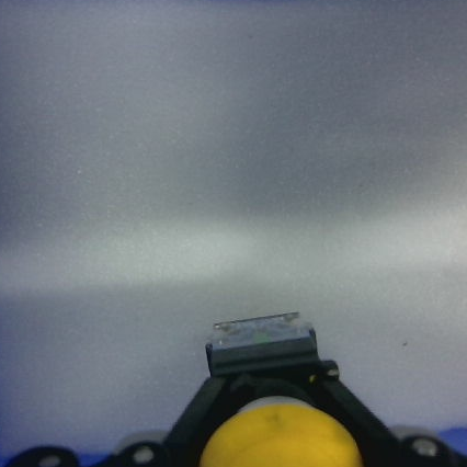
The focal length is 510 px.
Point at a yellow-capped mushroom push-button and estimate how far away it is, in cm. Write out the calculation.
Position in the image: (280, 453)
Edges: (208, 440), (354, 440)
Size in the image = 354 - 208 = 146 px
Real size ≈ 3.4 cm
Distance = focal length × real size / size in the image = 510 × 3.4 / 146 = 11.9 cm
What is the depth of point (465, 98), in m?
0.19
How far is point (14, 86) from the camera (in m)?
0.18
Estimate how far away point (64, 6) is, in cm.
17.4
